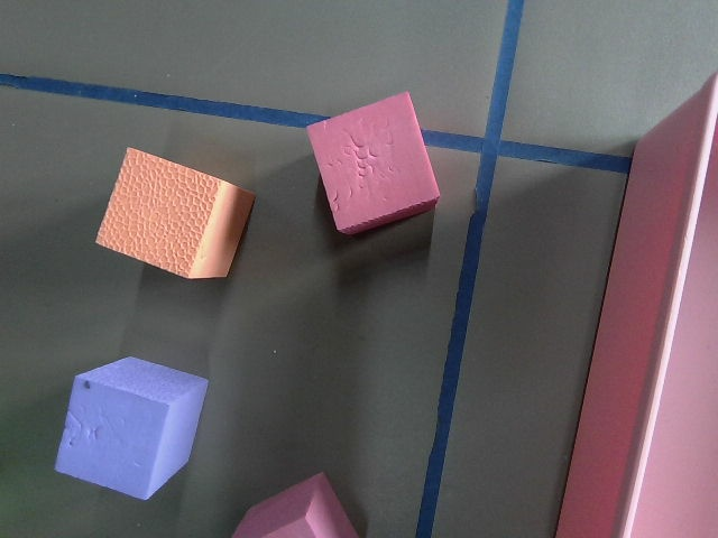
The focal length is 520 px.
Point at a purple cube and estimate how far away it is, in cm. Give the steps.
Location: (136, 408)
Edges: (111, 488), (148, 362)
Span in pixels = √((148 - 111)² + (488 - 362)²) = 131 px
True span ≈ 8.2 cm
Depth = focal length × true span / span in pixels = 520 × 8.2 / 131 = 32.5 cm
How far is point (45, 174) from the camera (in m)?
0.37
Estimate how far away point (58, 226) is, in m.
0.37
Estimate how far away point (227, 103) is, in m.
0.35
